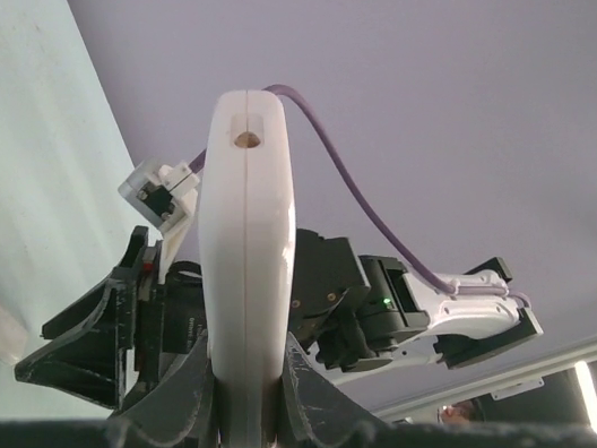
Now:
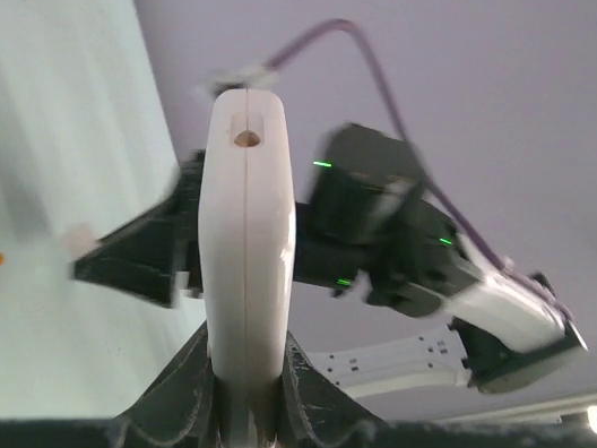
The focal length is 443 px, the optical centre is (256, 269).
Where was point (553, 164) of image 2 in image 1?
[507, 131]
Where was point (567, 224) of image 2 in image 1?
[528, 188]
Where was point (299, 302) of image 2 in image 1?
hidden
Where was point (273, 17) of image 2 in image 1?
[216, 16]
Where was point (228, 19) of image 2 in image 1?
[173, 23]
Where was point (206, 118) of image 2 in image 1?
[162, 124]
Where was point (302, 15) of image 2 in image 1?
[245, 11]
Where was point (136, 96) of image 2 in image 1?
[85, 110]
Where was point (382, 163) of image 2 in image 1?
moved
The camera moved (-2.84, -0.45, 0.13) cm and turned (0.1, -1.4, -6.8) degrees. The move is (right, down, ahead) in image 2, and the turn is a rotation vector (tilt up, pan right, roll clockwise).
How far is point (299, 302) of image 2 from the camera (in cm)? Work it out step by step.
In image 1: hidden, so can't triangulate
Depth ~ 85.6 cm
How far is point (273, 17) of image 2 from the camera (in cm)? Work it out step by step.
In image 1: (216, 16)
Lens distortion: small
Without the rotation = (216, 16) rotated by (-0.1, 1.4, 6.8) degrees = (257, 15)
Disparity in x = 257 - 273 = -16 px
Pixels from centre = 257 - 256 = 1 px
Depth = (focal length * move right - pixels from centre * move ahead) / disparity = (443 * (-2.84) - 1 * 0.13) / (-16) = (-1258.12 - 0.13) / (-16) = -1258.25 / (-16) = 78.6 cm
